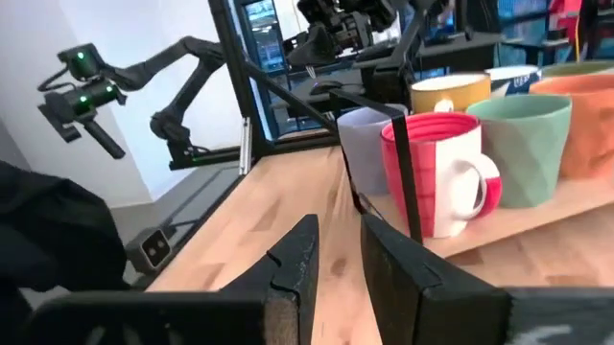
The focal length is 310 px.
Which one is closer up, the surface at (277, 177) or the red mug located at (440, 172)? The red mug located at (440, 172).
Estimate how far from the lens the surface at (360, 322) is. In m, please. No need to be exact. Roughly 0.3 meters.
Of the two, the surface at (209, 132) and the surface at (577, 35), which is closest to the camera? Closer: the surface at (577, 35)
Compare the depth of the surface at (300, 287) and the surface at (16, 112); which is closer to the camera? The surface at (300, 287) is closer.
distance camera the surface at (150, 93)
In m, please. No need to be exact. Approximately 3.2 meters.
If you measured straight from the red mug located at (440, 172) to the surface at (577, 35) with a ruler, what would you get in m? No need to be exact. About 2.4 meters, straight-line.
